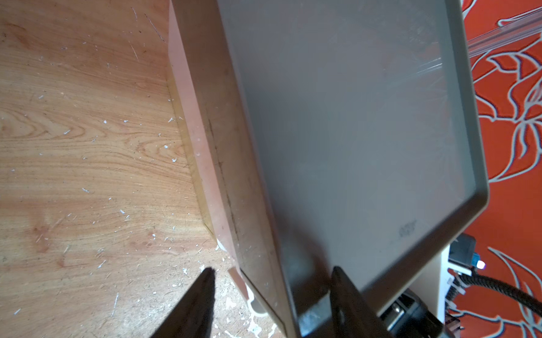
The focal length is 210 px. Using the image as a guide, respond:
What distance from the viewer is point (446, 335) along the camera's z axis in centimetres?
19.7

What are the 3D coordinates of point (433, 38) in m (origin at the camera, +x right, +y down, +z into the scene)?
(0.114, -0.086, 0.141)

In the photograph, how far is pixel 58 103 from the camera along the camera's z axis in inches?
8.16

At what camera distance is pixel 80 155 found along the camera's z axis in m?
0.216

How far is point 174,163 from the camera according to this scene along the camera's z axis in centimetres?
25.7

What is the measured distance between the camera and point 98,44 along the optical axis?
0.727ft

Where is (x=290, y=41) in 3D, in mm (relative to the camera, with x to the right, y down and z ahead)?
(9, -52, 87)

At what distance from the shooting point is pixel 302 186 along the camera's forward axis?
8.8 centimetres

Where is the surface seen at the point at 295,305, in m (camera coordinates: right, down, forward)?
(0.010, 0.051, 0.084)

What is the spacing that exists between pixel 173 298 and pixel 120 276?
0.212 ft

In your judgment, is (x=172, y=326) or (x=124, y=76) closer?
(x=172, y=326)

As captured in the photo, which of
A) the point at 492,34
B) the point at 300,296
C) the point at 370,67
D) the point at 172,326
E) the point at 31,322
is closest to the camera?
the point at 172,326

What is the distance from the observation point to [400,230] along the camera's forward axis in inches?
4.79

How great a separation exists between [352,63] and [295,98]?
0.041 meters

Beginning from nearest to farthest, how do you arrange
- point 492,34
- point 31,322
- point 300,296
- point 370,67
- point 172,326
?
point 172,326 → point 300,296 → point 370,67 → point 31,322 → point 492,34

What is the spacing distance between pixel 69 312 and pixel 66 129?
0.174 meters

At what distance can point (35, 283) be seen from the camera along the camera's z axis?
201mm

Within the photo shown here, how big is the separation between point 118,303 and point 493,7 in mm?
872

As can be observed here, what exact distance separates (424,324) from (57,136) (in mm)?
405

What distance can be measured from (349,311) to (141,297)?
0.260 m

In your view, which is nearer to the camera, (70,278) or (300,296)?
(300,296)

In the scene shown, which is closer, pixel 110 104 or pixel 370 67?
pixel 370 67

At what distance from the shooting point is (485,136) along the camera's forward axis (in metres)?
0.561
